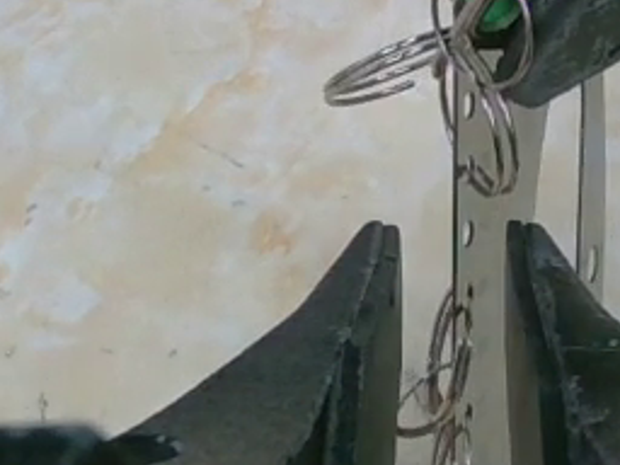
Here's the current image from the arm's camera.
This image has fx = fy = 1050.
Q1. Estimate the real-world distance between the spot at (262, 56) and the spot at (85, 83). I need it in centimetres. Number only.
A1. 5.7

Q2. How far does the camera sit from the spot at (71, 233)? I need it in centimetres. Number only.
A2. 30.8

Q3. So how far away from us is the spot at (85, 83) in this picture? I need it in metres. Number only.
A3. 0.343

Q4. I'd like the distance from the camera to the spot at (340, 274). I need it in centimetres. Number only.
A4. 12.7

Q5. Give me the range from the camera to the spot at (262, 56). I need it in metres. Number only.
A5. 0.337

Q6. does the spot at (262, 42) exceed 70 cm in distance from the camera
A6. no

